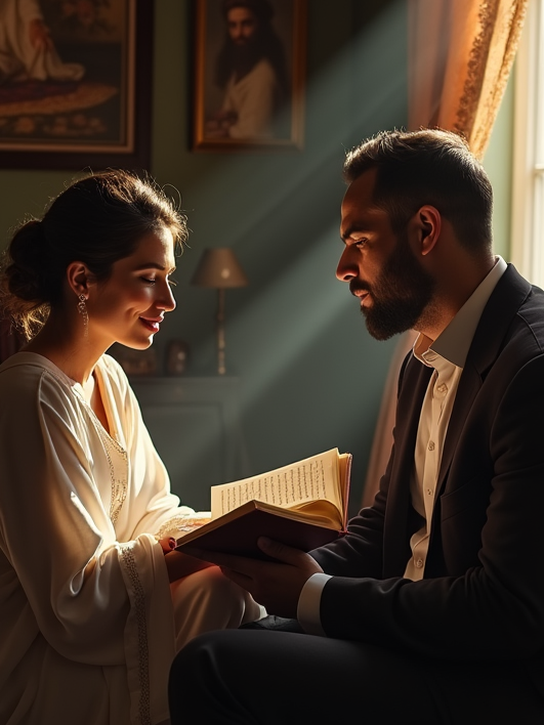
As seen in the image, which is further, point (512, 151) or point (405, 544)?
point (512, 151)

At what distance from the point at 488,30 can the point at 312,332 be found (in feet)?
7.44

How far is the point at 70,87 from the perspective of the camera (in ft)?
16.2

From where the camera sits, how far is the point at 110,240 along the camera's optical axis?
8.13ft

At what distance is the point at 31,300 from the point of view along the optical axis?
8.34ft

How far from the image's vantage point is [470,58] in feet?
10.9

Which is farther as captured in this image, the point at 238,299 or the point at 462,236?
the point at 238,299

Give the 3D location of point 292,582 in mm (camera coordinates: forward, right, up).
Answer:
(1966, 36, -383)

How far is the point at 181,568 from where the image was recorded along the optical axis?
2.28 meters

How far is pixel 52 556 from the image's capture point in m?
2.19

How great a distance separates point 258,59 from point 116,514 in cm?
300

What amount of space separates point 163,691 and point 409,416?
74cm

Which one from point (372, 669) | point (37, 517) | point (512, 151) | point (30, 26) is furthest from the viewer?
point (30, 26)

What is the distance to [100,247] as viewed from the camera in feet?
8.12

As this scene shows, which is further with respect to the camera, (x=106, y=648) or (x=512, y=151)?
(x=512, y=151)

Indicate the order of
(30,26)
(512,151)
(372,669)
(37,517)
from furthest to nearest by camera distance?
1. (30,26)
2. (512,151)
3. (37,517)
4. (372,669)

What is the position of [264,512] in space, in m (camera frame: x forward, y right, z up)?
(1.85, -0.01, -0.25)

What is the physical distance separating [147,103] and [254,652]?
363 centimetres

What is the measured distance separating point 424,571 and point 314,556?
44 centimetres

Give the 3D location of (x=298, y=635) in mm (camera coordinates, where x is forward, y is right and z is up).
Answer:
(1856, 44, -449)

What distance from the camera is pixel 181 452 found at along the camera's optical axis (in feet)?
16.1

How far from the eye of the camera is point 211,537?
6.50 feet

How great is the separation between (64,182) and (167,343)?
859mm
